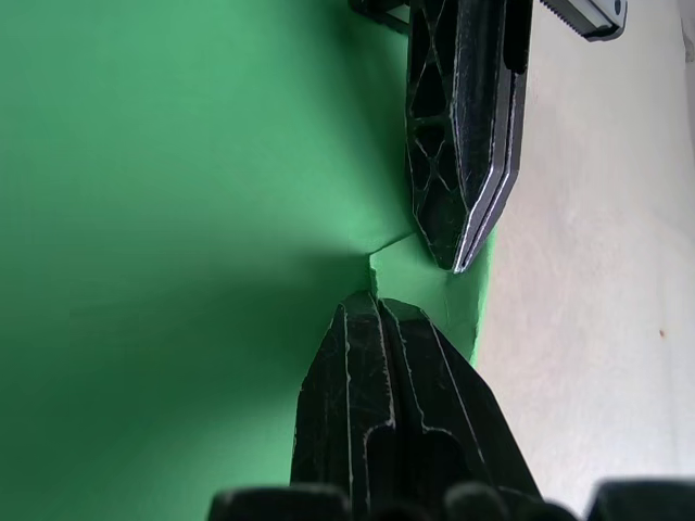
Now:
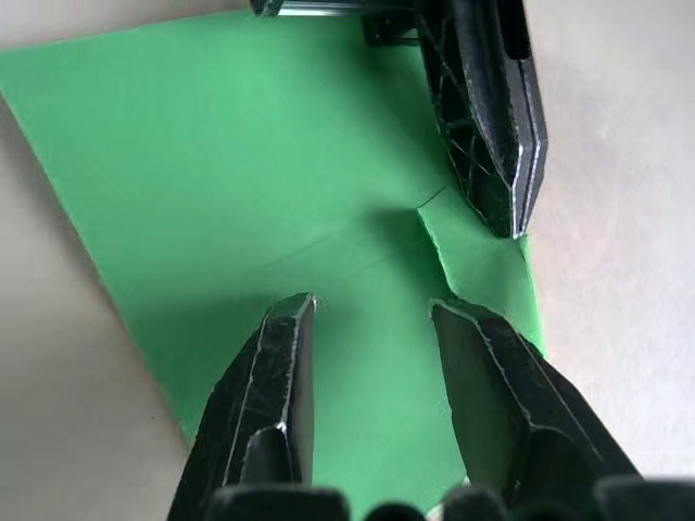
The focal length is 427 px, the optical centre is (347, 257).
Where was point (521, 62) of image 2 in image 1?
moved
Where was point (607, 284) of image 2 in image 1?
[540, 383]
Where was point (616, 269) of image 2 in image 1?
[551, 368]
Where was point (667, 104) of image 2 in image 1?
[625, 208]
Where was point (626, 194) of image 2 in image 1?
[575, 290]
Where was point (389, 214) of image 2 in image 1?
[341, 260]
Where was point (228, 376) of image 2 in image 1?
on the gripper
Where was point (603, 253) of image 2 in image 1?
[543, 348]
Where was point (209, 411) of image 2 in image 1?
on the gripper
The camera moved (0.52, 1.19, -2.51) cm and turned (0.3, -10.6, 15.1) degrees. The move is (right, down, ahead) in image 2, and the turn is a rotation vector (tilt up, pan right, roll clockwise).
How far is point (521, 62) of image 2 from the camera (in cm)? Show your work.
Same point in image 1: it moved, so can't triangulate
Estimated depth ~ 11.7 cm
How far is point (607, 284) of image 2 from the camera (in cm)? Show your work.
Same point in image 1: (540, 383)
Lens distortion: small
Without the rotation = (540, 383) rotated by (-0.3, 10.6, -15.1) degrees = (676, 328)
Disparity in x = 676 - 607 = 69 px
Pixels from centre = 676 - 347 = 329 px
Depth = (focal length * move right - pixels from centre * move ahead) / disparity = (427 * 0.52 - 329 * (-2.51)) / 69 = (222.04 - (-825.79)) / 69 = 1047.83 / 69 = 15.2 cm
